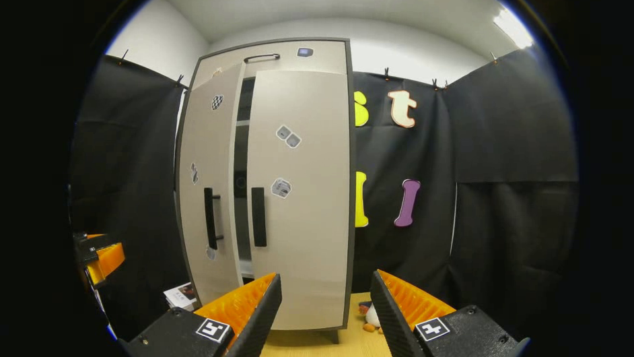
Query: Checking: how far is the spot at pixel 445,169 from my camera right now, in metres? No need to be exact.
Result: 0.99 metres
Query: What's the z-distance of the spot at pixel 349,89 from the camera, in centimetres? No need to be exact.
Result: 47 centimetres
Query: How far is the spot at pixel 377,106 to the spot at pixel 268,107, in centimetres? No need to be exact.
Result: 72 centimetres
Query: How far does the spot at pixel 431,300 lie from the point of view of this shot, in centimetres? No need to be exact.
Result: 8 centimetres
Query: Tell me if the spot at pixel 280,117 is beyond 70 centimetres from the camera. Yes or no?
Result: no
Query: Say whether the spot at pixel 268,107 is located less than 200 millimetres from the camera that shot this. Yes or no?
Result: no
